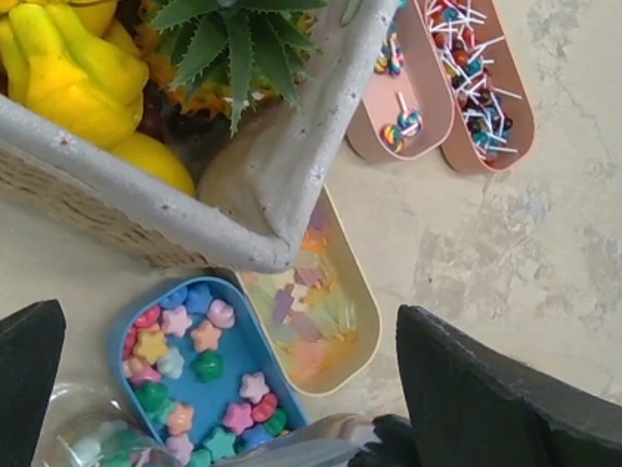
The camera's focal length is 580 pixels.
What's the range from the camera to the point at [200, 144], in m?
0.408 m

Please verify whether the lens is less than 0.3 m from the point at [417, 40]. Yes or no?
No

